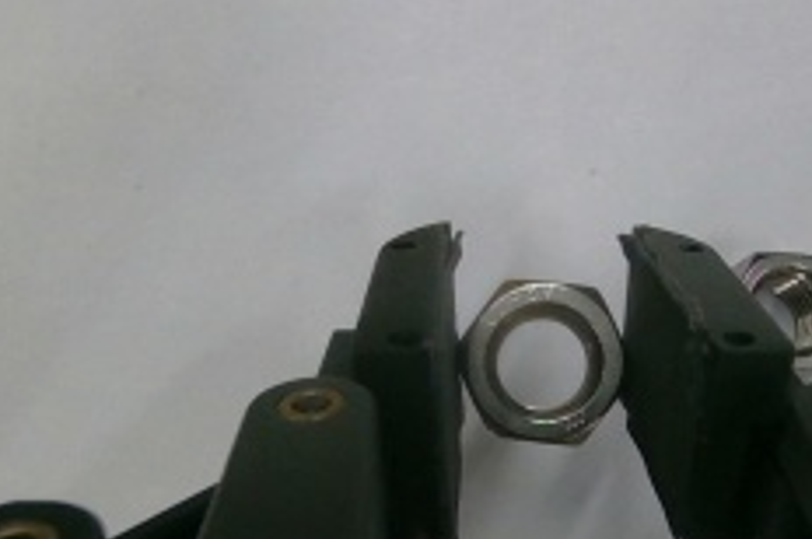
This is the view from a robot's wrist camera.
Prompt: Would a 30 millimetres slot accommodate the steel hex nut widthwise? Return a boolean.
Response: True

Prompt: The steel hex nut — depth?
Response: 94 millimetres

